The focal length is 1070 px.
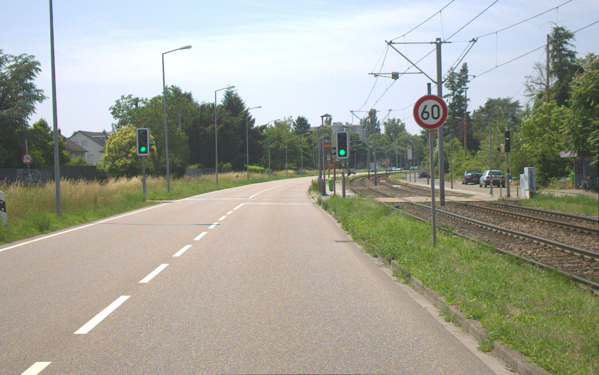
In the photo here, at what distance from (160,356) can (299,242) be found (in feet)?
43.9

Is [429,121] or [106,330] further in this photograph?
[429,121]

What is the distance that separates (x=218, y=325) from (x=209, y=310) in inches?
44.3

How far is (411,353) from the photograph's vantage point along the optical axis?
338 inches

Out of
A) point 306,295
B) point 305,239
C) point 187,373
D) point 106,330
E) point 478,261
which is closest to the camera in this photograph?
point 187,373

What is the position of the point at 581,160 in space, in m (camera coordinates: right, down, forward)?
(19.24, -1.56, 72.32)

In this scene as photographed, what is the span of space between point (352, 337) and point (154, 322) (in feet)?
6.87

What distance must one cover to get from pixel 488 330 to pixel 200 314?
3.14 metres

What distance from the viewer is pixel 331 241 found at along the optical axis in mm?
22423

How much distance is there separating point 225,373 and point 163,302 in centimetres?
429

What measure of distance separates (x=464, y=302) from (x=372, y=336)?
1.82 meters

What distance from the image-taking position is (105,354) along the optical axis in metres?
8.57

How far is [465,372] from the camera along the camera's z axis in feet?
25.6

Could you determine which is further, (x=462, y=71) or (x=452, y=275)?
(x=462, y=71)

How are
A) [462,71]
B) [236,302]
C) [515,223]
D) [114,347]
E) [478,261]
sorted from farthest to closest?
[462,71] > [515,223] > [478,261] > [236,302] > [114,347]

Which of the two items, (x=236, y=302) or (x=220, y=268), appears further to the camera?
(x=220, y=268)

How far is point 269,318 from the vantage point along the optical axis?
10721 mm

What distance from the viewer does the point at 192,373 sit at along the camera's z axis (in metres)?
7.71

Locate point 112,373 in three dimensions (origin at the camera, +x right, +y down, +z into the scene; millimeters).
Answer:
(-1359, 1385, 7855)

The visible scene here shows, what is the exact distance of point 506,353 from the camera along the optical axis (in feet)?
27.8

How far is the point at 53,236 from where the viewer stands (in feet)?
77.4

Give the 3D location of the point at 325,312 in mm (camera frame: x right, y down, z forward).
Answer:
(289, 1324, 11086)

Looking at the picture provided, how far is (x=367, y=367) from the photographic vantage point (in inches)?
316
